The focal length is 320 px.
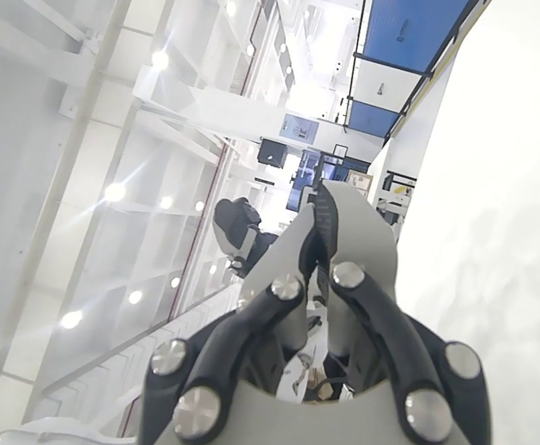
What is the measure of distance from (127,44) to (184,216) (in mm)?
4239

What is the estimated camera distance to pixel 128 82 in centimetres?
611.8

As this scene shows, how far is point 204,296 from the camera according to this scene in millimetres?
9890

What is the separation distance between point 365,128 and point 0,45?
19.330ft

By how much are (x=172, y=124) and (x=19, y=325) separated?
4990 mm

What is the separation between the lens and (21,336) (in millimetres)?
6740

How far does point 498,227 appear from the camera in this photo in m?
0.26

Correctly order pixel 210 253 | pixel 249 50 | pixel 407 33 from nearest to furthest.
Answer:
1. pixel 407 33
2. pixel 249 50
3. pixel 210 253

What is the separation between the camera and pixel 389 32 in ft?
10.11

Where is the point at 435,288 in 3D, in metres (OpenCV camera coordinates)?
(0.228, 0.088, 0.374)

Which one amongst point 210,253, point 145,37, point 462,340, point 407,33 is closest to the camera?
point 462,340

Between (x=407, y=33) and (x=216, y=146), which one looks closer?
(x=407, y=33)

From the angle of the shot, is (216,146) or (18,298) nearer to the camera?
(18,298)

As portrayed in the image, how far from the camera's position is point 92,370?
779.1 cm

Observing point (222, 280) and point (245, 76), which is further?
point (222, 280)

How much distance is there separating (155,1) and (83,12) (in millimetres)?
1285

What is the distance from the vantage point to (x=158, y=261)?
868.4cm

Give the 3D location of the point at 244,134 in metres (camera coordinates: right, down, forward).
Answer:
(-0.418, -1.822, 6.164)

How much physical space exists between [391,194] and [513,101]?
1.49 metres

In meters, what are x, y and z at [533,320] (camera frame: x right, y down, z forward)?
(0.189, 0.070, 0.187)

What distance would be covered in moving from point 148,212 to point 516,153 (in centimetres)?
823.0

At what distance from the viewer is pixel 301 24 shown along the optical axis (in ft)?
25.78

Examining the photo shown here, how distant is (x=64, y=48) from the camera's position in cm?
588.4
